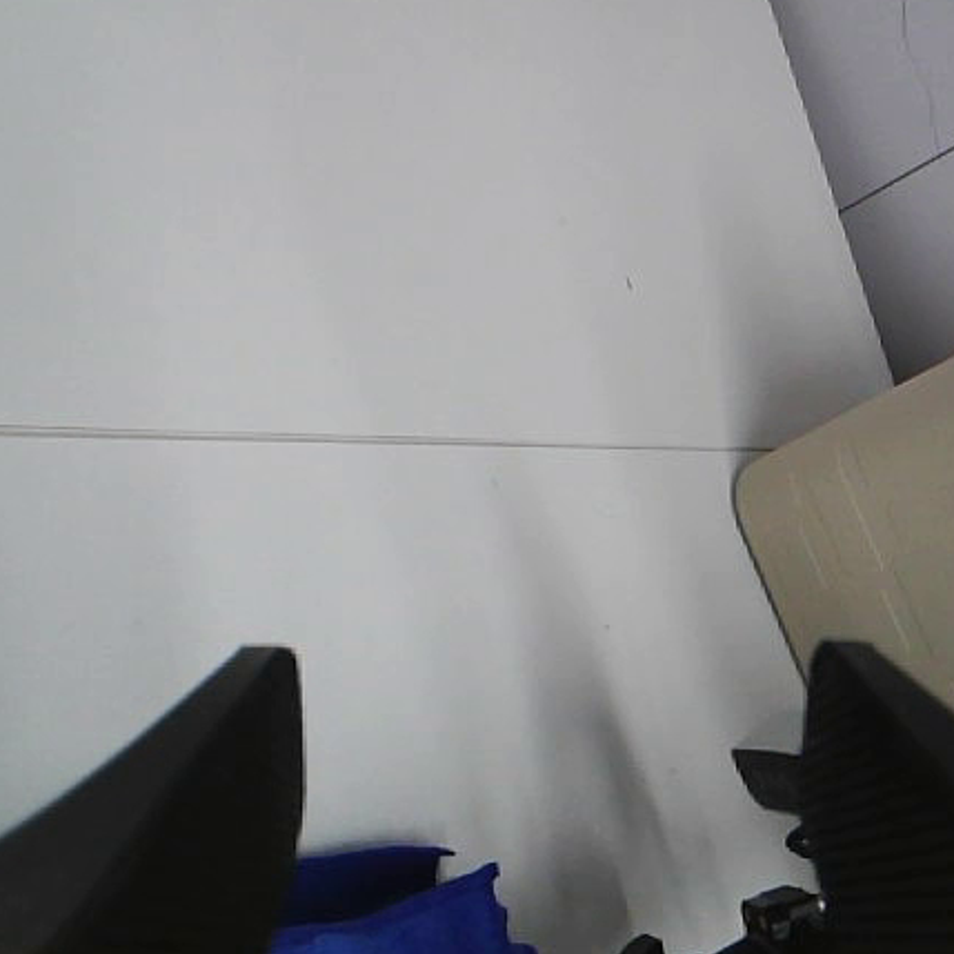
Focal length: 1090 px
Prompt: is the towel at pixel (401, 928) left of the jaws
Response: yep

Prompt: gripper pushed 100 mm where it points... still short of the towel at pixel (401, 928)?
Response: yep

